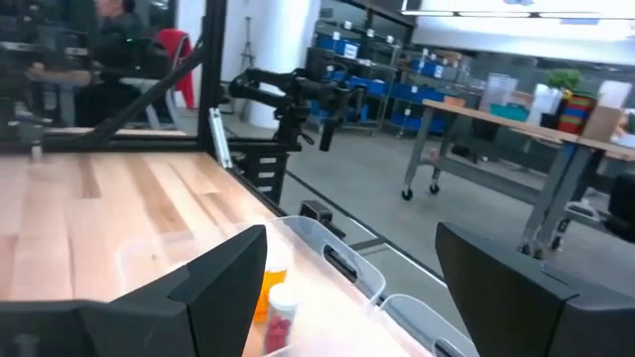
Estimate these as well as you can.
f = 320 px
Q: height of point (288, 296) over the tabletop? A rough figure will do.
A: 5 centimetres
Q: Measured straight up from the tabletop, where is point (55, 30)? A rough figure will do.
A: 22 centimetres
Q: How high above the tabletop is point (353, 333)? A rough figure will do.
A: 0 centimetres
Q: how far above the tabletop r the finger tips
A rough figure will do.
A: 19 centimetres
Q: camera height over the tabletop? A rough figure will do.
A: 24 centimetres
